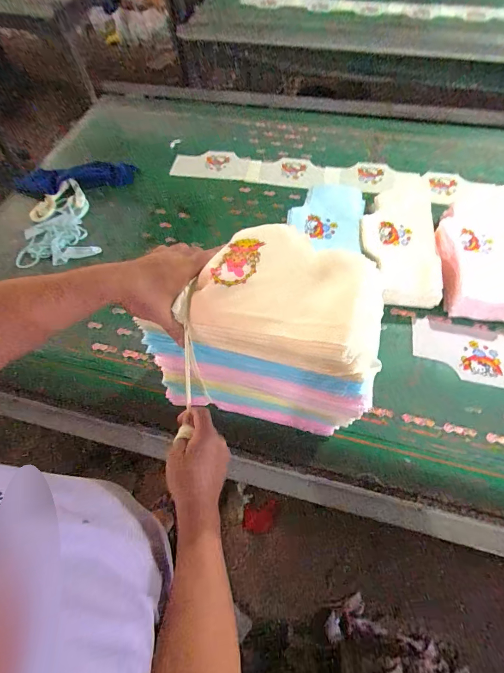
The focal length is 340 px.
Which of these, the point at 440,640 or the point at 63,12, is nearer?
the point at 440,640

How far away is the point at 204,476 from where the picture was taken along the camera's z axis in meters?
0.462

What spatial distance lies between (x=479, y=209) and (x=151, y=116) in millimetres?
1110

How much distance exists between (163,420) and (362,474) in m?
0.402

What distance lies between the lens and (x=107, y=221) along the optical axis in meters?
0.974

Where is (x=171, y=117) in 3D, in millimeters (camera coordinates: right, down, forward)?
(-304, -821, 1273)

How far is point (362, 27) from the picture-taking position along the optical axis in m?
1.471

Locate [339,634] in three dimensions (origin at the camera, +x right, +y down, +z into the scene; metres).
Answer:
(0.293, 1.002, 1.142)

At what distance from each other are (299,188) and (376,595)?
4.487 ft

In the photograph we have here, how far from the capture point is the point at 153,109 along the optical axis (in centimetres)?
129.0

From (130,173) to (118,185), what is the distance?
0.053 meters

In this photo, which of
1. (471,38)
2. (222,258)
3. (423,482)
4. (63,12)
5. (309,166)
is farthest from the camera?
(63,12)

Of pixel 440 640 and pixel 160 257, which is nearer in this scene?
pixel 160 257

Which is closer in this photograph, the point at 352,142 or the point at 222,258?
the point at 222,258

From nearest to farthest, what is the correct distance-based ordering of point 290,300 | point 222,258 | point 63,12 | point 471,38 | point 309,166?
1. point 290,300
2. point 222,258
3. point 309,166
4. point 471,38
5. point 63,12

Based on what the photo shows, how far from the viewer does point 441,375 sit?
28.03 inches

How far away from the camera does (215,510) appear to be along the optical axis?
1.467 ft

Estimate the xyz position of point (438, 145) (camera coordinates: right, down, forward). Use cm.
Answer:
(59.1, -60.6, 107.6)

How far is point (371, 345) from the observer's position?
1.241 feet

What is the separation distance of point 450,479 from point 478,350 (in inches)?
11.37

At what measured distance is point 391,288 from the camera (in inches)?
30.00

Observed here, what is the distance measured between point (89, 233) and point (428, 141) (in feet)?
3.535

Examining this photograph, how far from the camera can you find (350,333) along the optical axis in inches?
13.70
